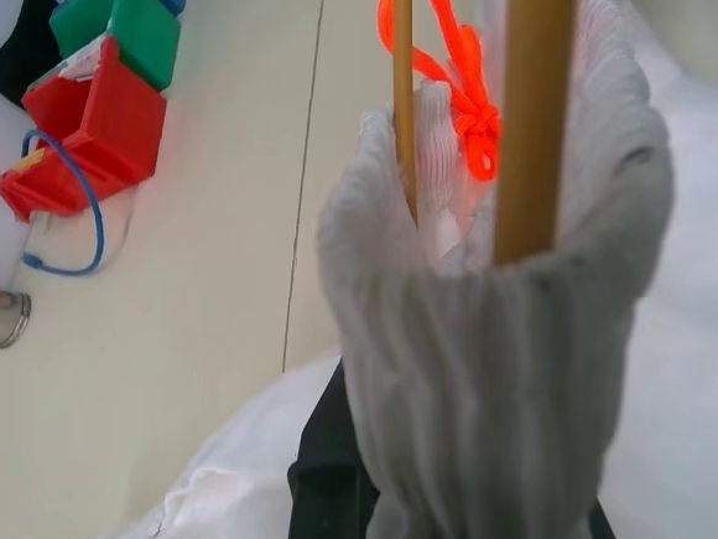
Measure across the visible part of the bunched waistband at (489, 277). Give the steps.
Real size ≈ 5.5 cm
Edge pixels: (321, 277), (651, 277)
Size in pixels = 651 - 321 = 330 px
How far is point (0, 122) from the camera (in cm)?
56.3
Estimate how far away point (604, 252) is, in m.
0.075
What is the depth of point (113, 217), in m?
0.495
